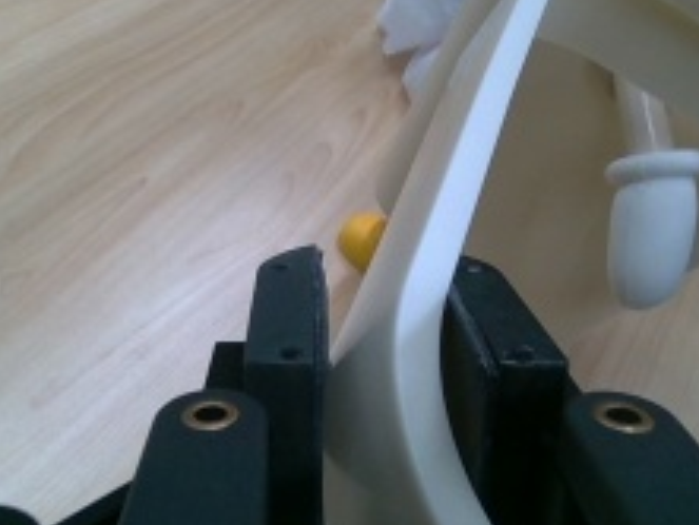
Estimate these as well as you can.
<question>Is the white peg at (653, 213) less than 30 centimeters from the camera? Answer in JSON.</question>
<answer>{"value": true}</answer>
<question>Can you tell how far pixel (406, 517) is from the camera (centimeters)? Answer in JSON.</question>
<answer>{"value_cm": 7.7}</answer>
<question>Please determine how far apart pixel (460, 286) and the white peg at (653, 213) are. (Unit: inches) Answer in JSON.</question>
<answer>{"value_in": 5.6}</answer>
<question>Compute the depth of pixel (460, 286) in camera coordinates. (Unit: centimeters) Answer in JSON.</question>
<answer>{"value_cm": 9.4}</answer>
